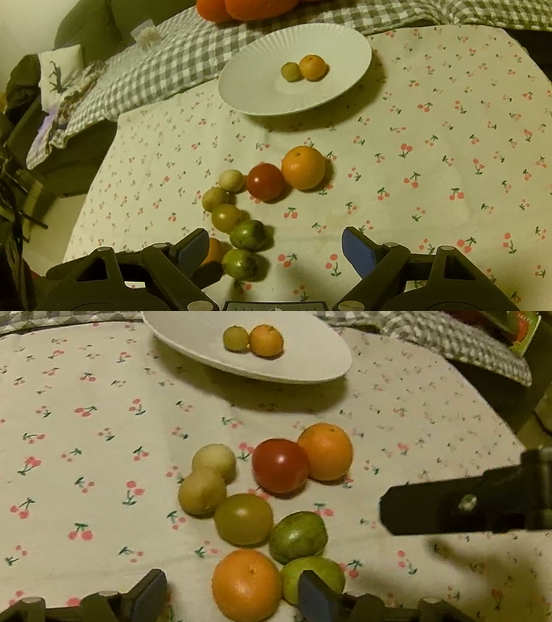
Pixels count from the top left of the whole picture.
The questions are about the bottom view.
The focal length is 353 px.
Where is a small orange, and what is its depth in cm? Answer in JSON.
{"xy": [265, 340], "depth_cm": 32.1}
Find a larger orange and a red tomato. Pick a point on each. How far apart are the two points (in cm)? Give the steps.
Larger orange: at (325, 452), depth ≈ 22.4 cm
Red tomato: at (280, 464), depth ≈ 21.0 cm
Gap in the image plane ≈ 3.4 cm
Depth gap = 22.4 - 21.0 = 1.4 cm
Distance = √(gap in the image plane² + depth gap²) = √(3.4² + 1.4²) = 3.7 cm
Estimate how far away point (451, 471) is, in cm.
28.1
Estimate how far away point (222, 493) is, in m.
0.194
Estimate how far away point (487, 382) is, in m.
0.581
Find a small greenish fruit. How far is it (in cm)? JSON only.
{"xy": [235, 338], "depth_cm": 32.0}
